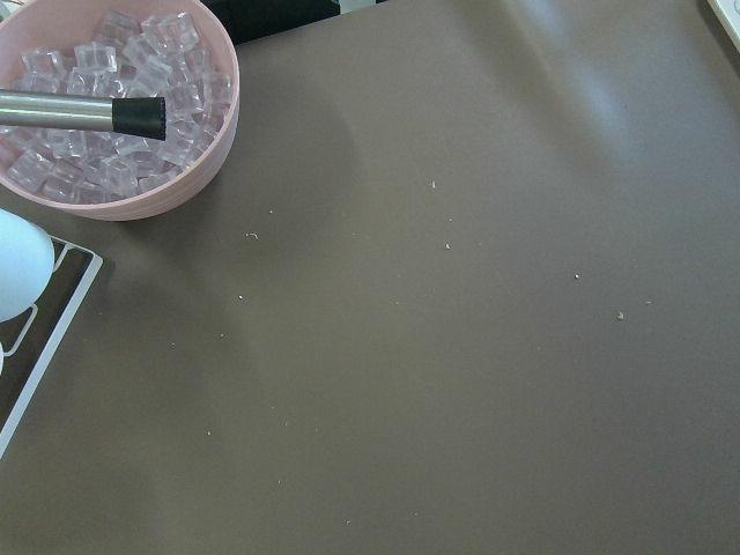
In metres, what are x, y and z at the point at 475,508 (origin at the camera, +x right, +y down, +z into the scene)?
(0.079, 0.172, 0.406)

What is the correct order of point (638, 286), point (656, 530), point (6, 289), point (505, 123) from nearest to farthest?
point (6, 289)
point (656, 530)
point (638, 286)
point (505, 123)

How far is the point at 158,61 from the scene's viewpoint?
426 mm

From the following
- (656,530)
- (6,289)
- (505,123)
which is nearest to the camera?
(6,289)

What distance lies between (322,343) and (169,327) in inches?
4.88

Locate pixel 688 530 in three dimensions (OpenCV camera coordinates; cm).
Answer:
(24.2, 19.0, 40.7)

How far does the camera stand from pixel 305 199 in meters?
0.47

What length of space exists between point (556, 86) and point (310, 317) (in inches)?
12.61

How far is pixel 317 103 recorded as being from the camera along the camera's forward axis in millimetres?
497

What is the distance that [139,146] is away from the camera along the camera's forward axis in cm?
41.6

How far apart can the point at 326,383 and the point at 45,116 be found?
280mm

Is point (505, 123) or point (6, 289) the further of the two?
point (505, 123)

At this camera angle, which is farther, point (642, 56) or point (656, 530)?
point (642, 56)

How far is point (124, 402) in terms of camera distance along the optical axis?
0.42 meters

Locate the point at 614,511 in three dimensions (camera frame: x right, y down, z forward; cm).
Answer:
(18.6, 17.6, 40.9)

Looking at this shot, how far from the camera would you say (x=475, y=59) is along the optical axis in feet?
1.70

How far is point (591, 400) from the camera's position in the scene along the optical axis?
43.2 centimetres

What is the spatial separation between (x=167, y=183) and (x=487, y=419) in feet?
0.97

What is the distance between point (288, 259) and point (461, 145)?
0.621 feet

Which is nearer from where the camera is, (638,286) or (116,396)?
(116,396)

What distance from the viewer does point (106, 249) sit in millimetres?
451

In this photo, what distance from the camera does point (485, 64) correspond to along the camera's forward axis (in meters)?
0.52

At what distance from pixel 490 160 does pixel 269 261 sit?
218 millimetres
